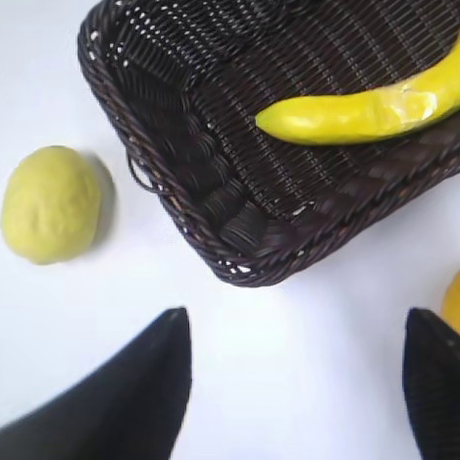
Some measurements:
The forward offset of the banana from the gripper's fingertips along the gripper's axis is 22.2 cm.
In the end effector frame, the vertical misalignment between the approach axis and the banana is 3.4 cm up.
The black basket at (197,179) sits 20.8 cm from the gripper's fingertips.
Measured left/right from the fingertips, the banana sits 6.6 cm right.
